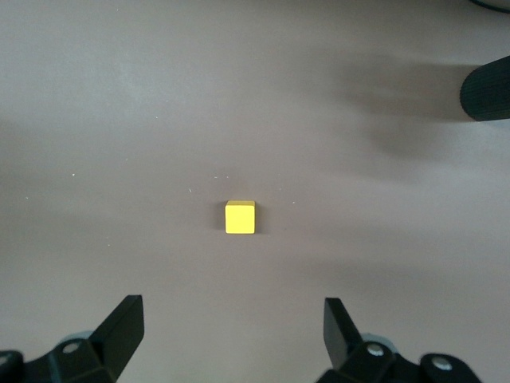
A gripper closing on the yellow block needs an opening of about 4.9 cm.
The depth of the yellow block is 52.4 cm.
